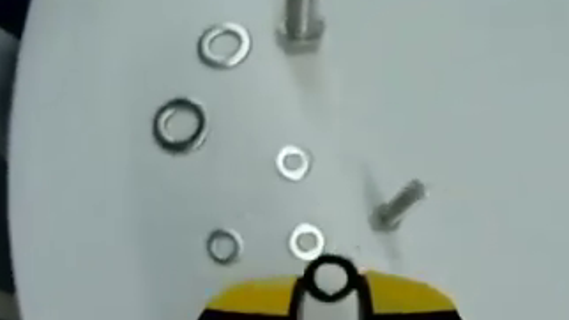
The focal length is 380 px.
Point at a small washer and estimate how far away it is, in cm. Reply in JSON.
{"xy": [220, 60], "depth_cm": 23.9}
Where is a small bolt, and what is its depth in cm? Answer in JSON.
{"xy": [387, 214], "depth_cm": 18.2}
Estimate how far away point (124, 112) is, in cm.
21.8
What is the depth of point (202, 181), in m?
0.202
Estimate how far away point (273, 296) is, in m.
0.090
